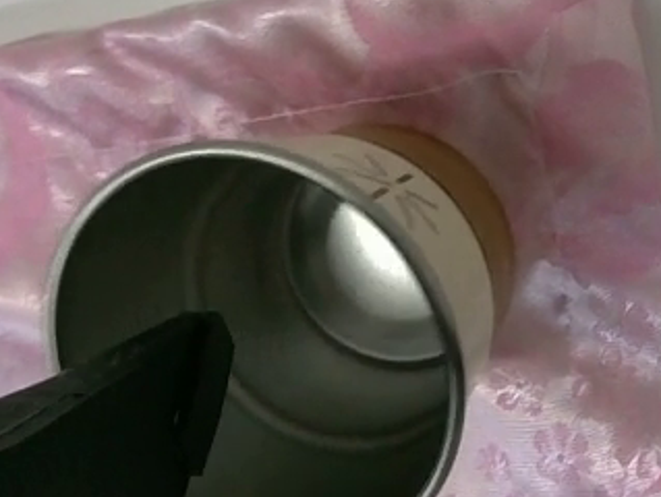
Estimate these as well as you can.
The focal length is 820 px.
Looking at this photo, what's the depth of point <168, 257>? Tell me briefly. Point <168, 257> sits 17.3 cm from the camera.
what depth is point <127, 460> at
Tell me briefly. The range from the camera to point <127, 460> is 12.2 cm.
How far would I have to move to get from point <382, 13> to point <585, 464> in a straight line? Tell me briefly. The distance separating point <382, 13> and point <585, 464> is roughly 12.3 cm.
